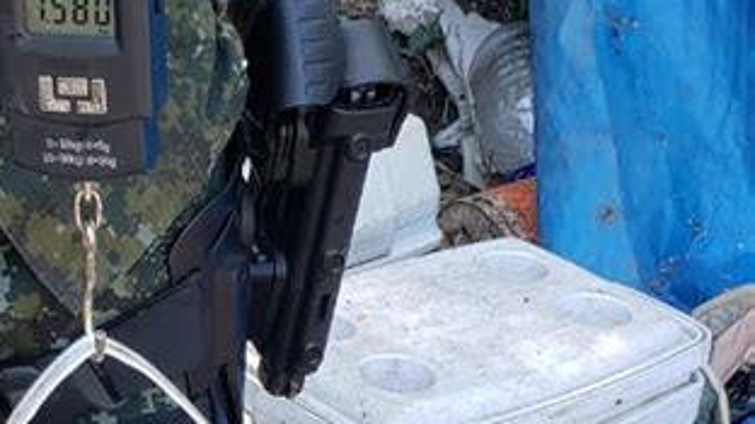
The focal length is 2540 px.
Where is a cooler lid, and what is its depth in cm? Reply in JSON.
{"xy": [477, 364], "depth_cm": 164.0}
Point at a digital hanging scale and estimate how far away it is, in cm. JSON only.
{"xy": [81, 15], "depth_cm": 96.8}
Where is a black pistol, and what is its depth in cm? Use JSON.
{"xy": [306, 153], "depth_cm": 125.9}
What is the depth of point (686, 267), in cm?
197.6
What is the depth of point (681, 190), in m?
1.971
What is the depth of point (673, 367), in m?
1.679
